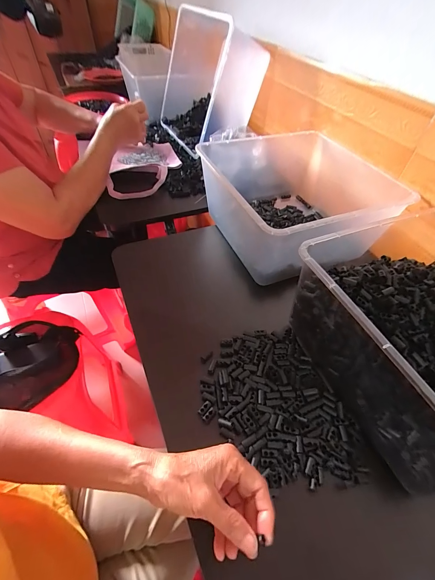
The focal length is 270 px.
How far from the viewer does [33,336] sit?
692mm

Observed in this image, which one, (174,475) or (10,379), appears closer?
(174,475)

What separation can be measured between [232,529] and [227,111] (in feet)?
3.928

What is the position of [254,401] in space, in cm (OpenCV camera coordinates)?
(4.8, 14.4, 35.4)

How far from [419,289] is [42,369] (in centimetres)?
73.1

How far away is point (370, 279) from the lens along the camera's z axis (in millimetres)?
379

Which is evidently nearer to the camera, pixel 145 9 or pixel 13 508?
pixel 13 508

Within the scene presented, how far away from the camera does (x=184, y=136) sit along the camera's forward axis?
875mm

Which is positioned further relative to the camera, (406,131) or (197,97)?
(197,97)

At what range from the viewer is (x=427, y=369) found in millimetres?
341

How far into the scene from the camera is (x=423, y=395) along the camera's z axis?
0.744ft

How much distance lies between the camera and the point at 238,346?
1.336 feet

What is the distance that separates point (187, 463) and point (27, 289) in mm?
724

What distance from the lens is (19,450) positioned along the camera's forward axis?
277 mm

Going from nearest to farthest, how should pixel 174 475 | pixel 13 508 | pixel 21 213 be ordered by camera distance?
pixel 174 475
pixel 13 508
pixel 21 213

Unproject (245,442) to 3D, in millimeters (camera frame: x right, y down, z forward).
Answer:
(33, 179, 322)

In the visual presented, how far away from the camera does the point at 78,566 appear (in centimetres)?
30.0

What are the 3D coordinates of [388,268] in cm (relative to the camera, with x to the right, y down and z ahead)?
(24.7, -3.1, 39.7)

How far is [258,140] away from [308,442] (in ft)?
1.912

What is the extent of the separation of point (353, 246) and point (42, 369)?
2.291ft

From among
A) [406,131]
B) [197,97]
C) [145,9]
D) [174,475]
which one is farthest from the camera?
[145,9]

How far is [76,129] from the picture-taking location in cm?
83.4

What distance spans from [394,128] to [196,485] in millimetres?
606
